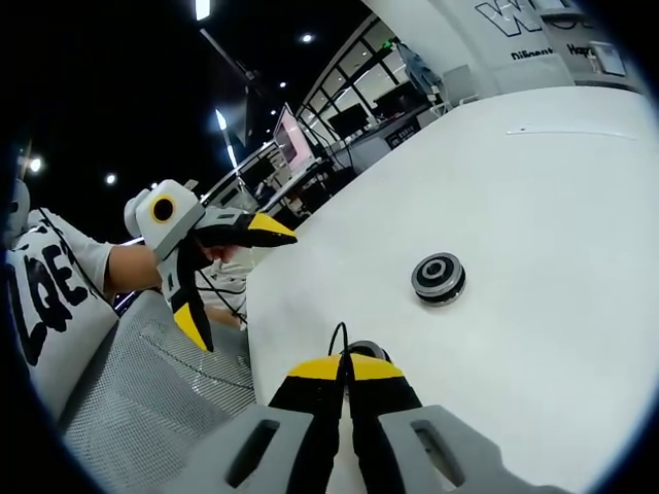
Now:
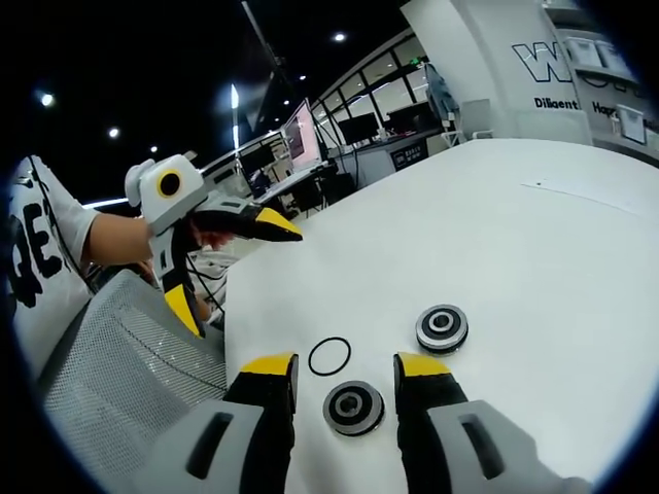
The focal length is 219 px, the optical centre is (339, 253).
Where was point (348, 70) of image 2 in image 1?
[325, 68]
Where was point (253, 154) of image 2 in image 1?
[253, 169]
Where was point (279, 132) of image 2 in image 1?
[273, 142]
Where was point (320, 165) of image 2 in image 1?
[314, 162]
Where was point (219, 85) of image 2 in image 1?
[204, 112]
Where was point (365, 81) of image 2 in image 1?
[344, 75]
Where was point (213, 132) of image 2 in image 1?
[209, 157]
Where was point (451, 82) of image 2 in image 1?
[427, 56]
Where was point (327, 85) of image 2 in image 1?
[309, 87]
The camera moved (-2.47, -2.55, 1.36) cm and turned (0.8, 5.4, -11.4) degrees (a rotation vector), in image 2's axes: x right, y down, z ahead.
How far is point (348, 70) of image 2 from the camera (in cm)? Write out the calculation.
In image 1: (325, 68)
Lens distortion: too large to triangulate
Depth ≈ 316.0 cm
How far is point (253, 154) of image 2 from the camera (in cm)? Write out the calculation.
In image 1: (253, 169)
Lens distortion: too large to triangulate
Depth ≈ 314.4 cm
